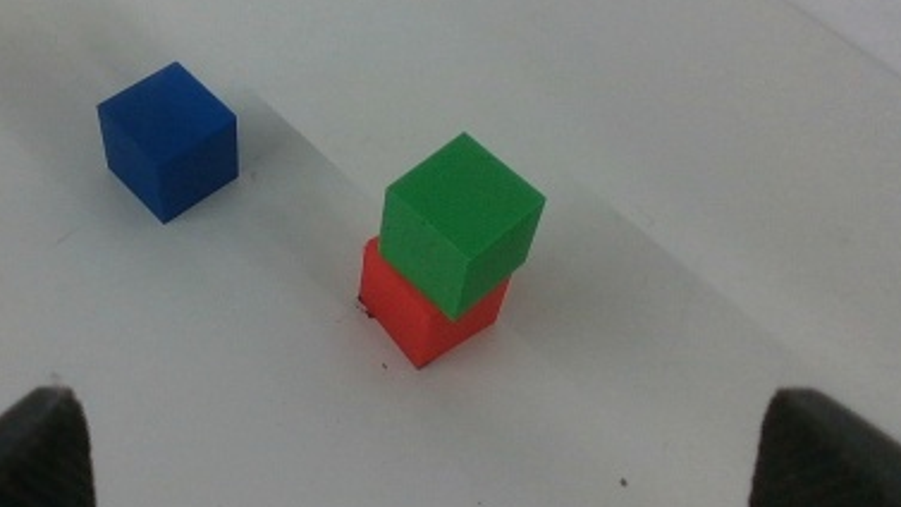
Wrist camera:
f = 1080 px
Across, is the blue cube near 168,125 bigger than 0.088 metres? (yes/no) no
